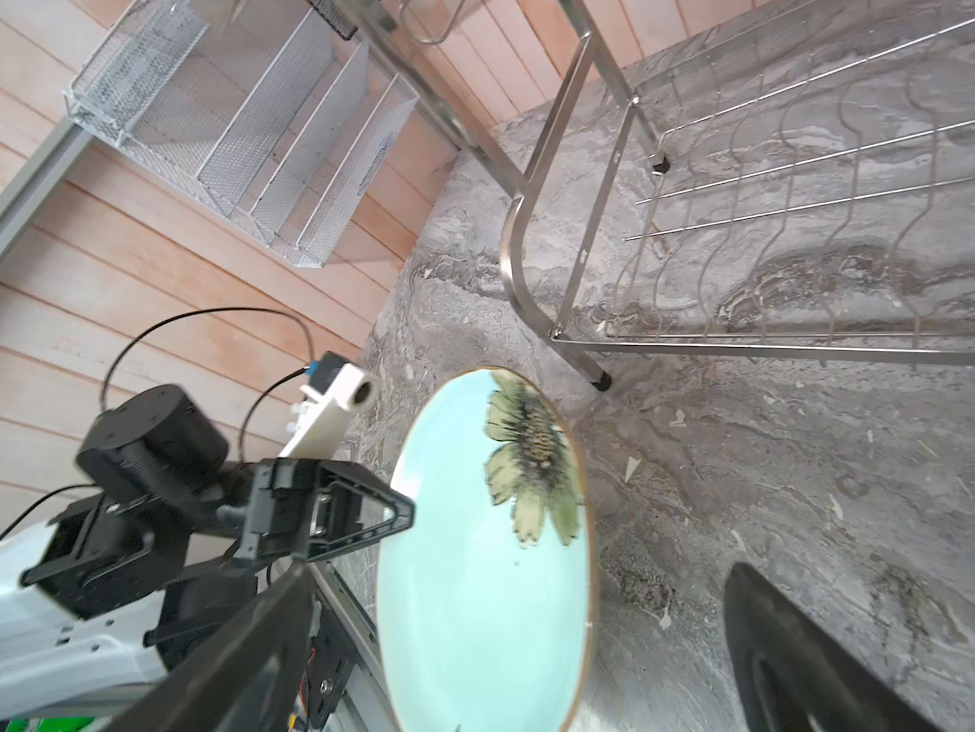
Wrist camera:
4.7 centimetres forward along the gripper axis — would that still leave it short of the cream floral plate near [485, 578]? Yes.
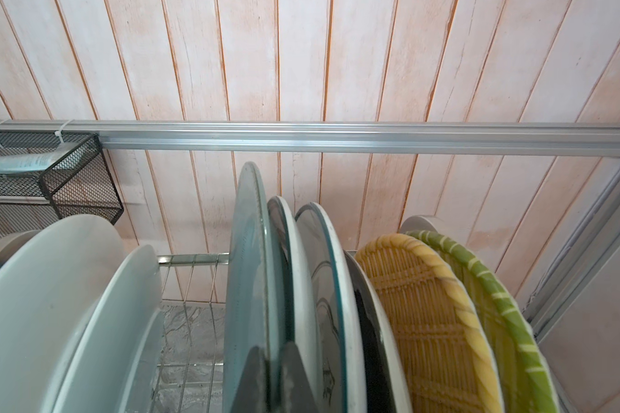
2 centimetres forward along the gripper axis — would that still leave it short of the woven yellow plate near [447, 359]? Yes.
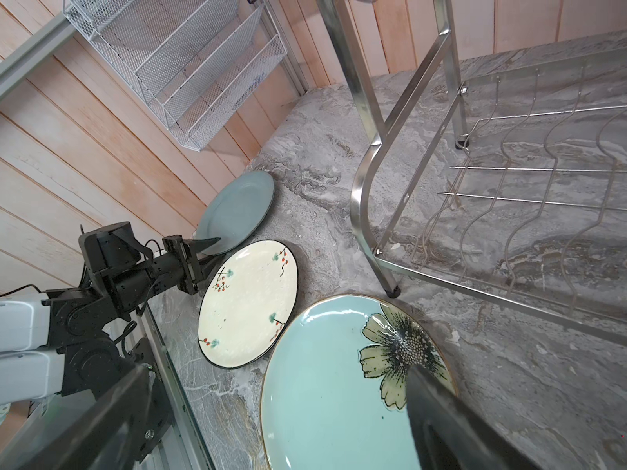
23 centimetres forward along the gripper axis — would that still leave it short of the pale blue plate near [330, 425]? No.
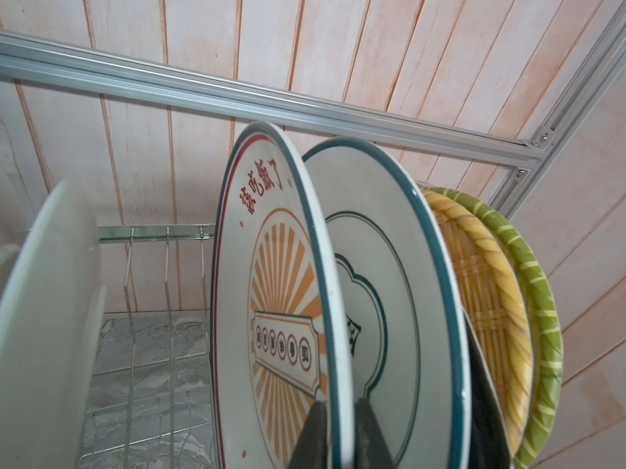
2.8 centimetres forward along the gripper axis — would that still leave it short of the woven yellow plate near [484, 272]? Yes.
